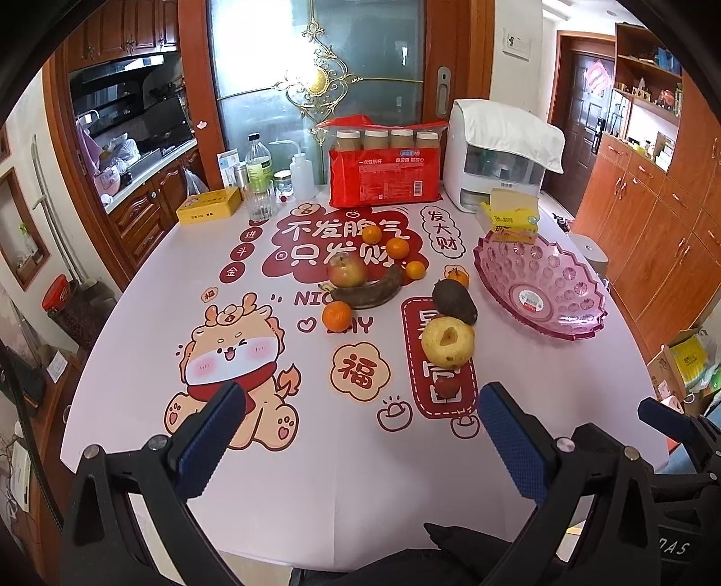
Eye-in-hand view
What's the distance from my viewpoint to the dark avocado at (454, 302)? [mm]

397 millimeters.

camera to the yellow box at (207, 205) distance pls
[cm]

65.2 centimeters.

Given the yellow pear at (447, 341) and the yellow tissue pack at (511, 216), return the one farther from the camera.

The yellow tissue pack.

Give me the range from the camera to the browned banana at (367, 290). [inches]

17.2 inches.

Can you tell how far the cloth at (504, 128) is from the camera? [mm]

474 millimeters.

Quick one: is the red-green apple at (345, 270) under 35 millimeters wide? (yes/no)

No.

